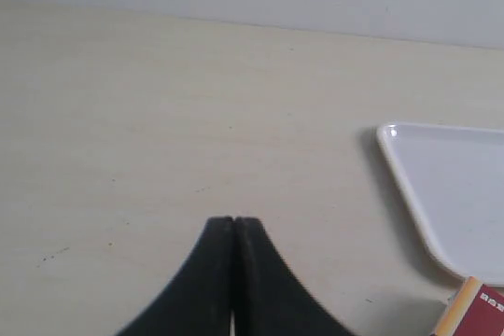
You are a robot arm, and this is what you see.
From the camera's own point of view, is the white tray at (464, 177) toward its right or left?
Answer: right
For someone facing the lens head-on, which arm, right or left, would have to reach across their body to touch the box at (483, 335)?
Answer: right
